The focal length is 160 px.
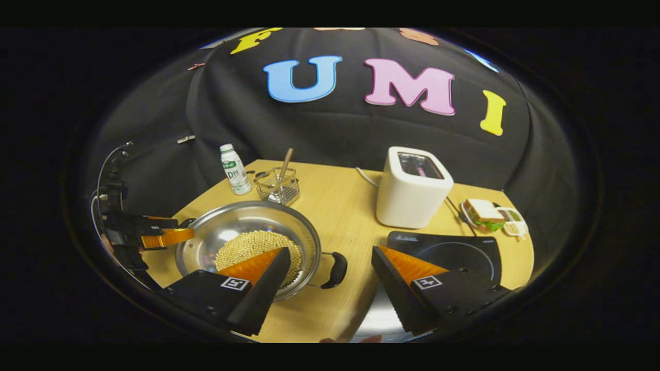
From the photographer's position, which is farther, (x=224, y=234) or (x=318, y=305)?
(x=224, y=234)

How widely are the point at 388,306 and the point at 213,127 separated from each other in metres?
1.011

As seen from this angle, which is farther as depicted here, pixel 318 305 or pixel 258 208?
pixel 258 208

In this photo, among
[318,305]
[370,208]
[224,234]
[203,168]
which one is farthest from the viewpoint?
[203,168]

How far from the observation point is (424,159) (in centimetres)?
31.3

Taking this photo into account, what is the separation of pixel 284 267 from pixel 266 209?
0.188 metres

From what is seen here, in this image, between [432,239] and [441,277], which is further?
[432,239]

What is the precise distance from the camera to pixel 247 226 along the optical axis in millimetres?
281

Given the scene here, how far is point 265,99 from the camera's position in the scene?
0.550 m

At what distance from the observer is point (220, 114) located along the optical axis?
509 mm

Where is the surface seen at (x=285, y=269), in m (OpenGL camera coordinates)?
(-0.042, -0.078, -0.129)

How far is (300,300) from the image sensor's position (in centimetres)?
19.5

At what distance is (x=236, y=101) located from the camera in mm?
495

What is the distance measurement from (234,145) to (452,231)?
1.029m

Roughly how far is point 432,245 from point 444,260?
0.150ft

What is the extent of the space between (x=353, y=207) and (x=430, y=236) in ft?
0.693

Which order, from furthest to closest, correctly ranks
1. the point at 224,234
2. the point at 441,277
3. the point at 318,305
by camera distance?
the point at 224,234 > the point at 318,305 > the point at 441,277

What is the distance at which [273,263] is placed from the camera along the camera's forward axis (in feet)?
0.361

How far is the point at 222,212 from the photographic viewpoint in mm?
268

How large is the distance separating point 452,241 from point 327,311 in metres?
0.272

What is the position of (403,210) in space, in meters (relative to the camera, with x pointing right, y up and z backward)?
(0.137, -0.027, -0.270)

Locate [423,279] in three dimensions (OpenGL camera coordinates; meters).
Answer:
(0.058, -0.057, -0.069)

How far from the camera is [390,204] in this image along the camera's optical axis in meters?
0.276
